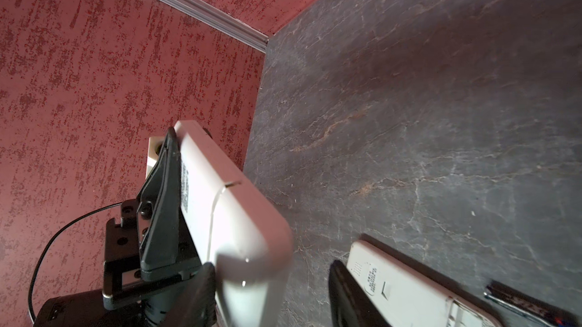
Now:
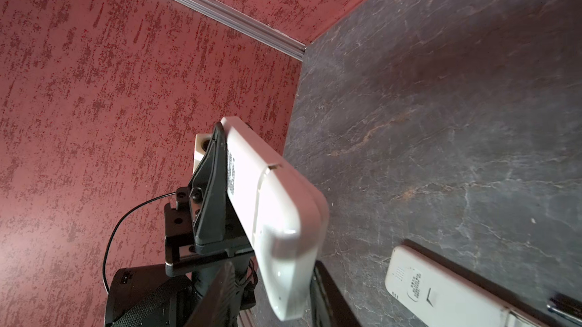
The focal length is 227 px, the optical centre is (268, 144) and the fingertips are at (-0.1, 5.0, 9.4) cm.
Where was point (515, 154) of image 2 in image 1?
[459, 150]
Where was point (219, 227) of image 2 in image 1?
[170, 249]
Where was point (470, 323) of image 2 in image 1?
[419, 314]
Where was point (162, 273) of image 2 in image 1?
[101, 306]
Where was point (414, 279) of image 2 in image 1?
[370, 274]
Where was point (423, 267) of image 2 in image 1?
[378, 262]
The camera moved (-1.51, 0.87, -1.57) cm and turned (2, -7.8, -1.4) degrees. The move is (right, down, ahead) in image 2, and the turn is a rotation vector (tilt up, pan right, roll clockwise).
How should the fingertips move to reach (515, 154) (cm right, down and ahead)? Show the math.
Same point in image 1: (459, 150)
Lens distortion: small
Corrected for the turn = (459, 150) rotated by (-2, 7.8, 1.4) degrees = (519, 165)
Parallax in y = 165 - 154 = 11 px
Pixels from centre = 165 - 144 = 21 px
Depth = (focal length * move down - pixels from centre * move ahead) / parallax = (227 * 0.87 - 21 * (-1.57)) / 11 = (197.49 - (-32.97)) / 11 = 230.46 / 11 = 21.0 cm
Right of the camera = (x - centre x) * depth / focal length = (515 - 268) * 21.0 / 227 = 22.9 cm
Down from the camera = (y - centre y) * depth / focal length = (154 - 144) * 21.0 / 227 = 0.9 cm
From the fingertips = (right, down, depth) - fingertips = (22.9, 0.9, 21.0) - (-0.1, 5.0, 9.4) = (23.0, -4.1, 11.6) cm
Would closing now pinch that exact spot? no
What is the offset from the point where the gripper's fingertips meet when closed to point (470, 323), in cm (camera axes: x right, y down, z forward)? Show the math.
Same point in image 1: (419, 314)
Lens distortion: small
Corrected for the turn = (419, 314) rotated by (-2, 7.8, 1.4) degrees = (469, 351)
Parallax in y = 351 - 323 = 28 px
Pixels from centre = 351 - 144 = 207 px
Depth = (focal length * move down - pixels from centre * move ahead) / parallax = (227 * 0.87 - 207 * (-1.57)) / 28 = (197.49 - (-324.99)) / 28 = 522.48 / 28 = 18.7 cm
Right of the camera ~ 16.7 cm
Down from the camera ~ 13.9 cm
From the fingertips = (right, down, depth) - fingertips = (16.7, 13.9, 18.7) - (-0.1, 5.0, 9.4) = (16.8, 8.9, 9.3) cm
Would closing now pinch that exact spot? no
